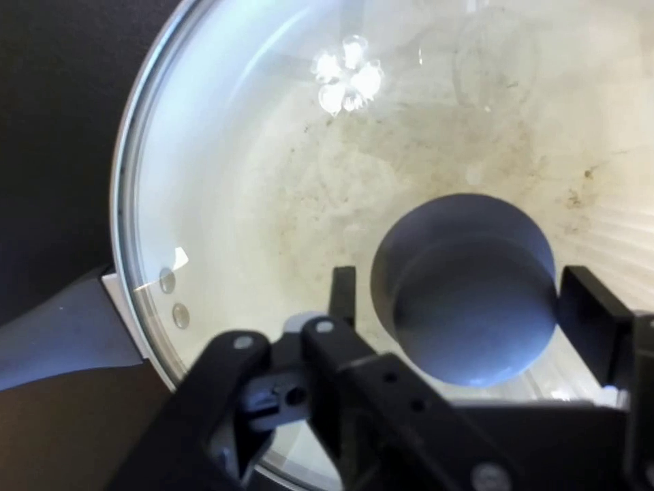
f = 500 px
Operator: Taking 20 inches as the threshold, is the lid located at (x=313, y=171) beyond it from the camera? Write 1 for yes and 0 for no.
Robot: 0
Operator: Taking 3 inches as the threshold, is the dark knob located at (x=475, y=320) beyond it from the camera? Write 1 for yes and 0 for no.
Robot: 1
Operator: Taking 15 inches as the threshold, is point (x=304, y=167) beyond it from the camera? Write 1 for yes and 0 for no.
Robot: 0
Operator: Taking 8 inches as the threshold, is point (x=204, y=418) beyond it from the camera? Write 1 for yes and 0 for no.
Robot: 0
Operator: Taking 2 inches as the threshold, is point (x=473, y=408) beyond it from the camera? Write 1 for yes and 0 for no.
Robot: 1
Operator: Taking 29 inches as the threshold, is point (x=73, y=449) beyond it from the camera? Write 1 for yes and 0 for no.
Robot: 0
